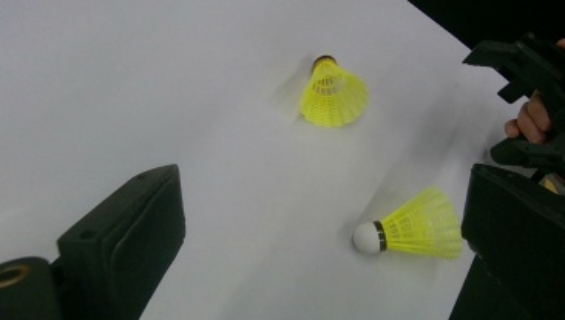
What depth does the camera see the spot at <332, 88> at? 0.355 m
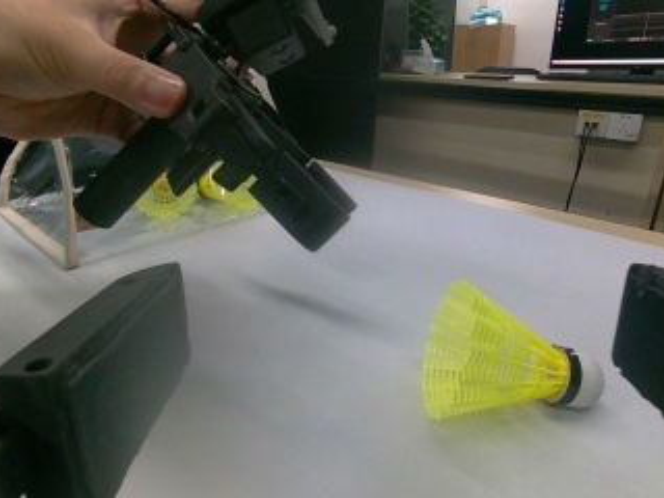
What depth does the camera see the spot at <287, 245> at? 0.401 m
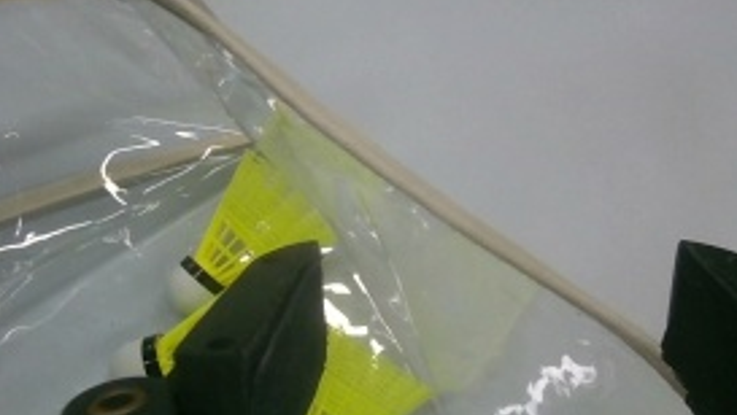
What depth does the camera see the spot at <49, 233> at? 0.306 m
